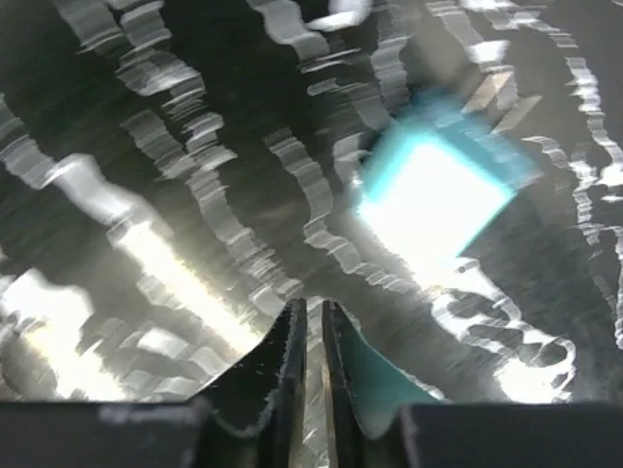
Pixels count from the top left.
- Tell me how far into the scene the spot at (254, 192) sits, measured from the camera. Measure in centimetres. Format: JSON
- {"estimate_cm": 19.5}
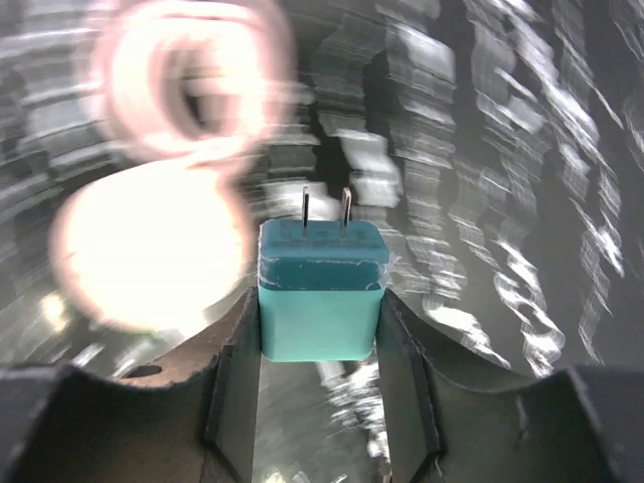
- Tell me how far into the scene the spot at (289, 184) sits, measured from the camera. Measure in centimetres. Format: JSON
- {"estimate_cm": 27.9}
